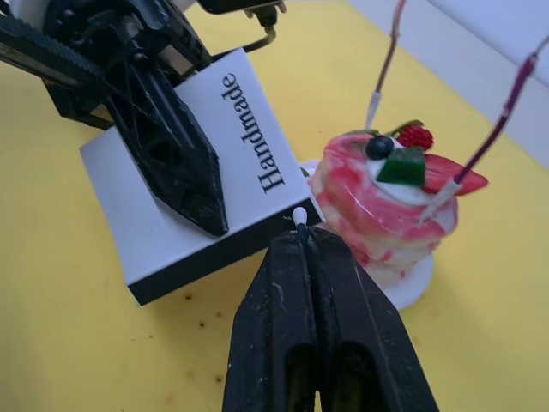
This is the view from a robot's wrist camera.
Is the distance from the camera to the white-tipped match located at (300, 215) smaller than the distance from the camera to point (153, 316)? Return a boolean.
True
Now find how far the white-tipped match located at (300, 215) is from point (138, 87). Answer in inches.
About 3.1 inches.
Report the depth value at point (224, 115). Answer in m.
About 0.130 metres.
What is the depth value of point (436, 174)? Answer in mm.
About 171 millimetres.
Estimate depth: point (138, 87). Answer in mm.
About 127 millimetres.
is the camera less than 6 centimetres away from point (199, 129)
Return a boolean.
False
